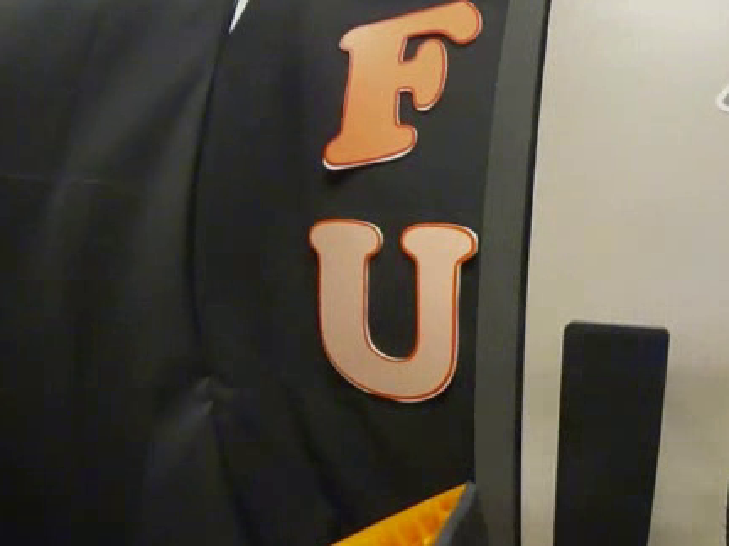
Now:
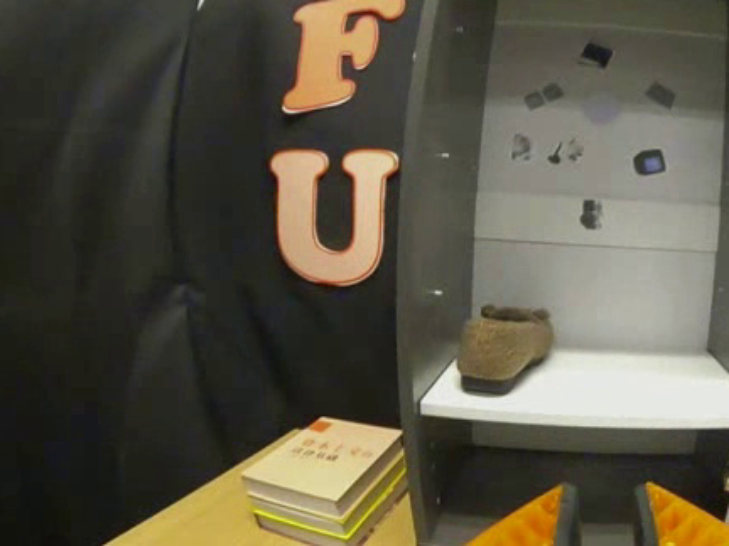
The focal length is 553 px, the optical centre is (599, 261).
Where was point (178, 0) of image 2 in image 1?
[199, 27]
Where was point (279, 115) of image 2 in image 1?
[321, 172]
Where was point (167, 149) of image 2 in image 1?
[192, 208]
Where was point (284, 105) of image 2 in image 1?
[327, 159]
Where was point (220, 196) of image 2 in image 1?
[252, 269]
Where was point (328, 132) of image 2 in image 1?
[383, 195]
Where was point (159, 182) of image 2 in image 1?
[181, 249]
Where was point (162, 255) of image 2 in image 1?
[186, 334]
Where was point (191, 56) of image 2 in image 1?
[216, 96]
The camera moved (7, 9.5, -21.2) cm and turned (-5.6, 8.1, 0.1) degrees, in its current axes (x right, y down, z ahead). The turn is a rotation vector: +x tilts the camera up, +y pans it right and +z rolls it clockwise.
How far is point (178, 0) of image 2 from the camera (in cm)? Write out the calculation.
Match in image 1: (199, 27)
Lens distortion: too large to triangulate
Depth: about 87.0 cm
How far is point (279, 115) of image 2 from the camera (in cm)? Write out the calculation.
Match in image 1: (321, 172)
Lens distortion: too large to triangulate
Depth: about 94.3 cm
